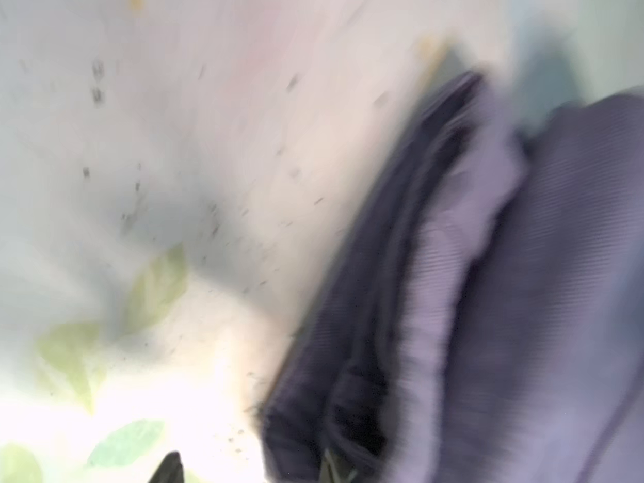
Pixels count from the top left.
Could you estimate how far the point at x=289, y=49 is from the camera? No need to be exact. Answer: 12 centimeters
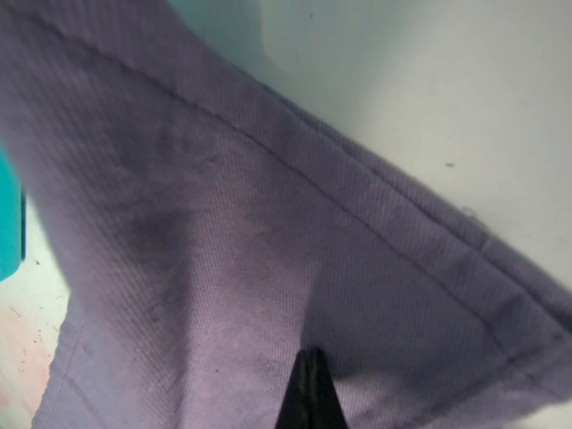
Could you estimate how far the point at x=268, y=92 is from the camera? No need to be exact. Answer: 8 centimeters
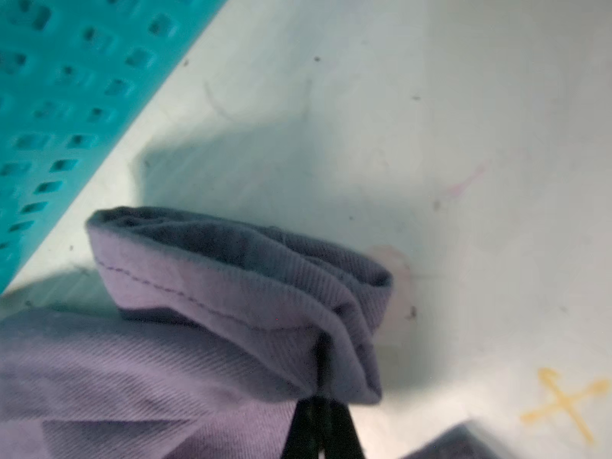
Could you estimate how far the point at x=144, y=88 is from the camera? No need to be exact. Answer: 9 centimeters
